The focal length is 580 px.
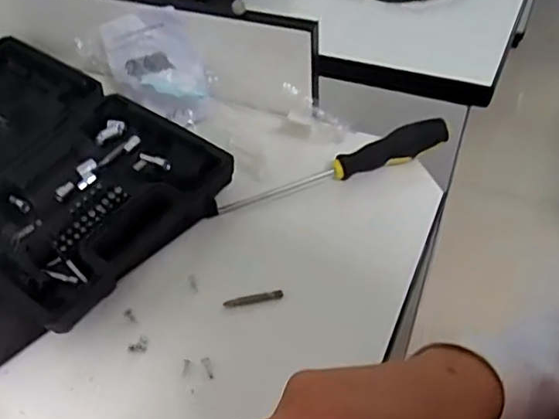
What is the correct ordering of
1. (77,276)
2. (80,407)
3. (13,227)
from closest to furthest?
1. (80,407)
2. (77,276)
3. (13,227)

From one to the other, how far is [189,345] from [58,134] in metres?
0.256

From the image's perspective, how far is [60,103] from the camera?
1.933 ft

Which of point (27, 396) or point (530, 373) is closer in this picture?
point (530, 373)

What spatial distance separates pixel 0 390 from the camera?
40.8 centimetres

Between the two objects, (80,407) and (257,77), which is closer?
(80,407)

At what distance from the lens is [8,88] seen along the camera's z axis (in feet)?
2.006

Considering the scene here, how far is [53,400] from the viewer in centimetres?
40.1

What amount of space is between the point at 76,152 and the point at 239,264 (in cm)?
19.3

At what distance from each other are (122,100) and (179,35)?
0.081 m

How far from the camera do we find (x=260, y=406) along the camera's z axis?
394mm

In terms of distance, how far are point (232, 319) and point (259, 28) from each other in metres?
0.261

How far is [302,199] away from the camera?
51.1cm

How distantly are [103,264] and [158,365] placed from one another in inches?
3.53

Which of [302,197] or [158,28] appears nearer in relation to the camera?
[302,197]

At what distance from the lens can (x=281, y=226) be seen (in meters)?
0.494

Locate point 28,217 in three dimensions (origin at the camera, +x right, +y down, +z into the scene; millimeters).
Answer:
(-221, 9, 502)

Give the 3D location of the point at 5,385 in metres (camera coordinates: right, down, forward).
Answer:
(-0.207, 0.132, 0.410)

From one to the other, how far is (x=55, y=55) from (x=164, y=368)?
0.395 meters

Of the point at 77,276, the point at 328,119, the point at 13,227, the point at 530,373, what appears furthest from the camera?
the point at 328,119

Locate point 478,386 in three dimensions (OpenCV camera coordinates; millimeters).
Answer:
(90, 81, 257)

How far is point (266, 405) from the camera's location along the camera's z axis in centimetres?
39.4

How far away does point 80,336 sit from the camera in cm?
43.6
